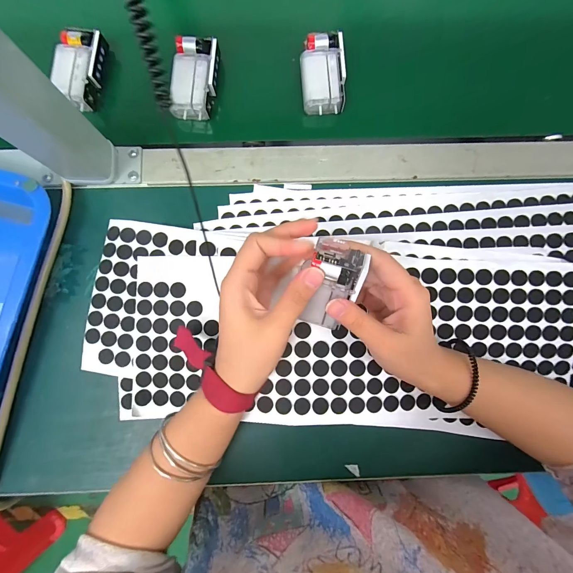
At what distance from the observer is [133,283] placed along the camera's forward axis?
27.9 centimetres

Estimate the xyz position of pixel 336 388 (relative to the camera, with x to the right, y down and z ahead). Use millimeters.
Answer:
(46, 92, 262)

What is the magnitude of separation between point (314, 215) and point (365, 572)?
285 millimetres

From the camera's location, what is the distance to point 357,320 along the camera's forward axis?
0.206 meters

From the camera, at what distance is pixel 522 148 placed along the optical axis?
303 millimetres

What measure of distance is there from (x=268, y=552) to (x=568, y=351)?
0.320 metres

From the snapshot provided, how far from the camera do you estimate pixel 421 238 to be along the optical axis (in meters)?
0.285

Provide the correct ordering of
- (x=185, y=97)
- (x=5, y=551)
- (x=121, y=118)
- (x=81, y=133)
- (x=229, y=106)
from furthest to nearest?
(x=5, y=551) > (x=229, y=106) > (x=121, y=118) > (x=185, y=97) > (x=81, y=133)

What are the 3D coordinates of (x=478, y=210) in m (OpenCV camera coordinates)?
(0.195, -0.077, 0.293)

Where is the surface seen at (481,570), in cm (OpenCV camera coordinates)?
(12.7, 18.5, 18.8)

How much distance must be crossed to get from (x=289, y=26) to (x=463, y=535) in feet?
3.012

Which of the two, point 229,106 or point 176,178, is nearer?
point 176,178

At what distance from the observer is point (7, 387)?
275mm

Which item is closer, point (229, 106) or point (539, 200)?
point (539, 200)

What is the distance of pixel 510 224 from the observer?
0.952 ft

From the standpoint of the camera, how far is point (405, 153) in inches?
12.08

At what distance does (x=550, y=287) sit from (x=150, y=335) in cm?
37.8

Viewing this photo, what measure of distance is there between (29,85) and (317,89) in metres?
0.236

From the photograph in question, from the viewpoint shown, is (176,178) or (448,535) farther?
(176,178)

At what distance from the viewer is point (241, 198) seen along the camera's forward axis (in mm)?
298

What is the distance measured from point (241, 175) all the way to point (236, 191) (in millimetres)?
17

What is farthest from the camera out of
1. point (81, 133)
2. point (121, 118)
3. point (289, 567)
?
point (121, 118)

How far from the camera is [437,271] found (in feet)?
0.872
